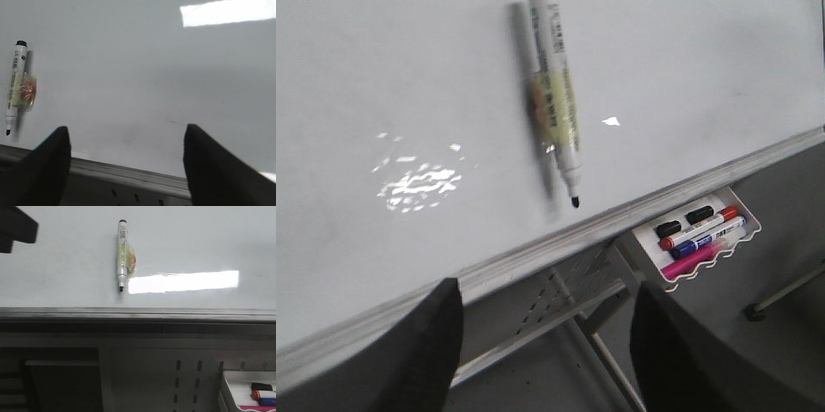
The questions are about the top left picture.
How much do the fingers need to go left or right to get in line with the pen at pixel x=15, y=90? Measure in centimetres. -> 15 cm left.
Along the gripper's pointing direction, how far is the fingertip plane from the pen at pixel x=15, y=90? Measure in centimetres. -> 23 cm.
